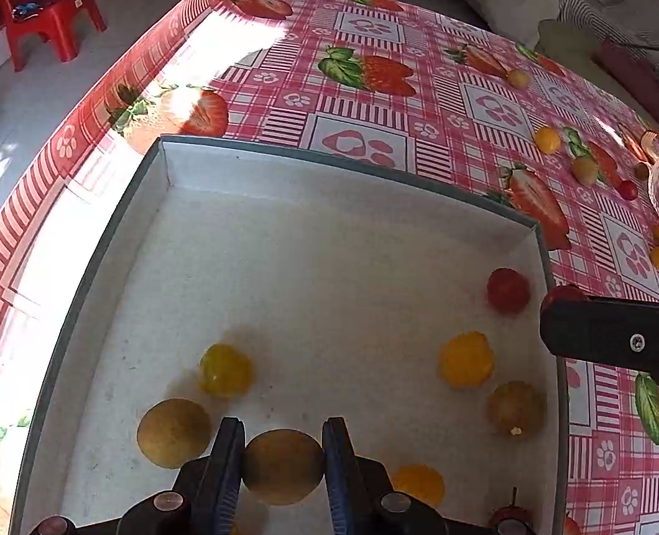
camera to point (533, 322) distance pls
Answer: About 179 millimetres.
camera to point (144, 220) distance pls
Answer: About 177 millimetres.
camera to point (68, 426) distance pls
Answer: About 119 millimetres.
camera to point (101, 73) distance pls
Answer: About 1234 millimetres.
